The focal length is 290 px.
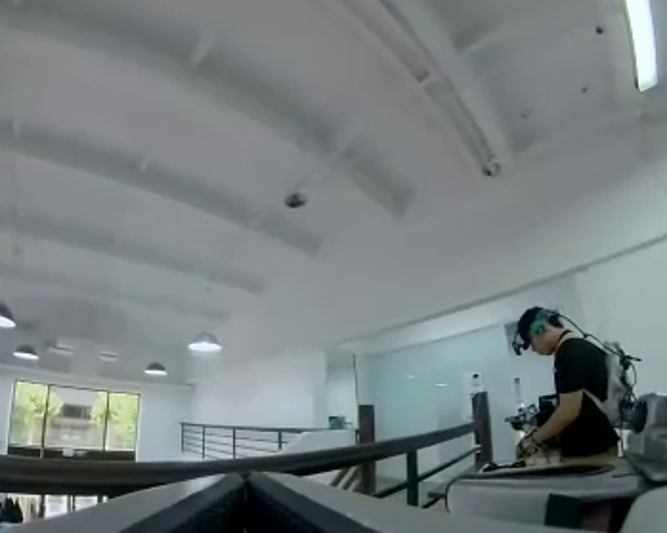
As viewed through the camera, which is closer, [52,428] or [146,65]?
[146,65]

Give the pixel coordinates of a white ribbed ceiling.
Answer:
(211, 123)

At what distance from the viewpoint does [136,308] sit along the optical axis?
4.523m

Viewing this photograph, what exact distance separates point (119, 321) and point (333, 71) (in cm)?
556.0

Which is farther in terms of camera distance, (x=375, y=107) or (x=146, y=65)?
(x=375, y=107)

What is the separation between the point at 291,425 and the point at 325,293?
2.249 meters

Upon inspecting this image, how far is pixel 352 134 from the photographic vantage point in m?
2.952

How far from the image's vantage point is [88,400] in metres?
4.403

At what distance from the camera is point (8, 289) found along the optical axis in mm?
2926

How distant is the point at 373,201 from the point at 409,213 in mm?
501

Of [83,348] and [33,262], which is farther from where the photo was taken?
[83,348]

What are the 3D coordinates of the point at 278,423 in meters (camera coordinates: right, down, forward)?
(-0.851, 2.682, 4.411)

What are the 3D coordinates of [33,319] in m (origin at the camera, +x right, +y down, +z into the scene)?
(-5.741, 0.788, 3.598)

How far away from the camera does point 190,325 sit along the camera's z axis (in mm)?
5421

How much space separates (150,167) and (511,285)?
403.8 cm

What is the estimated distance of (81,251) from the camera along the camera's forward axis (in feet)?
10.562

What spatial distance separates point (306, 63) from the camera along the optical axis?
2.308 m

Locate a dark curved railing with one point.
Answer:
(20, 457)

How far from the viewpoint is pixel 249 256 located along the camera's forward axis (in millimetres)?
4500
